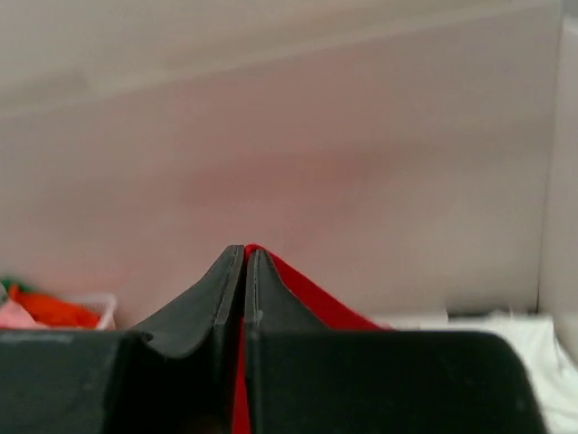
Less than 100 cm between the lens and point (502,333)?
Yep
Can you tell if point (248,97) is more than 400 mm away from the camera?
Yep
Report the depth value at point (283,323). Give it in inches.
I'd estimate 3.3 in.
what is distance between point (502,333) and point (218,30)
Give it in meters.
I get 0.655 m.
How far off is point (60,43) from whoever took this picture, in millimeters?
About 669 mm.
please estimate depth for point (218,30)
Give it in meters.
Approximately 0.642 m.
